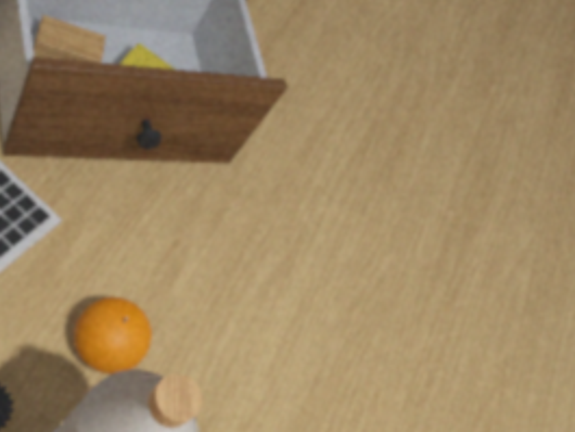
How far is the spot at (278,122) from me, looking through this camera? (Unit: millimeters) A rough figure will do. 1085
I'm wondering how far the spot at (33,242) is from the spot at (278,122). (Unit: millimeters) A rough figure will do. 392
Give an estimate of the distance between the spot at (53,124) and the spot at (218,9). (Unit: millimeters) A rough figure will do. 286
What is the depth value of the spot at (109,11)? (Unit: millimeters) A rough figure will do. 995
